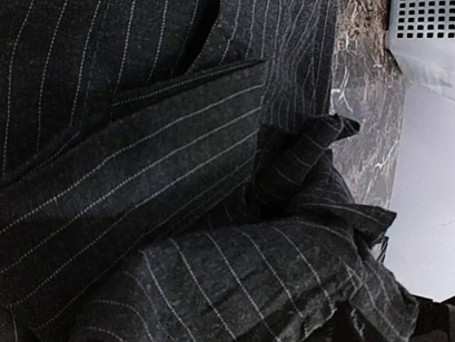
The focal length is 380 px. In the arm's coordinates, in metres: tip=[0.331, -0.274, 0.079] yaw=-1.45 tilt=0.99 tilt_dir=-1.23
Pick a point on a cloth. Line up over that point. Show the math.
Cloth: at (175, 142)
Spot straight below the gripper: (186, 302)
Offset right in the picture ≈ 0.024 m, ignoring height (the point only appears left of the landing spot because of the viewpoint)
Offset up in the picture ≈ 0.039 m
Picture right, in the arm's axes = (cos(yaw), sin(yaw)) = (cos(-1.45), sin(-1.45)) = (0.121, -0.993)
Picture up, in the arm's axes = (-sin(yaw), cos(yaw)) = (0.993, 0.121)
Move = offset right × picture right + offset up × picture up = 0.024 × (0.121, -0.993) + 0.039 × (0.993, 0.121) = (0.042, -0.019) m
New position = tip + move = (0.331, -0.274) + (0.042, -0.019) = (0.373, -0.293) m
Distance to move = √(0.042² + (-0.019)²) = 0.046 m
Lined up before moving (within 0.02 m)? 0.046 ≥ 0.02, so no
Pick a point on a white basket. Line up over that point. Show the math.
White basket: at (427, 15)
Spot straight below the gripper: (186, 302)
Offset right in the picture ≈ 0.433 m
Offset up in the picture ≈ 0.102 m
Picture right, in the arm's axes = (cos(yaw), sin(yaw)) = (cos(-1.45), sin(-1.45)) = (0.121, -0.993)
Picture up, in the arm's axes = (-sin(yaw), cos(yaw)) = (0.993, 0.121)
Move = offset right × picture right + offset up × picture up = 0.433 × (0.121, -0.993) + 0.102 × (0.993, 0.121) = (0.154, -0.418) m
New position = tip + move = (0.331, -0.274) + (0.154, -0.418) = (0.485, -0.692) m
Distance to move = √(0.154² + (-0.418)²) = 0.445 m
Lined up before moving (within 0.02 m)? 0.445 ≥ 0.02, so no
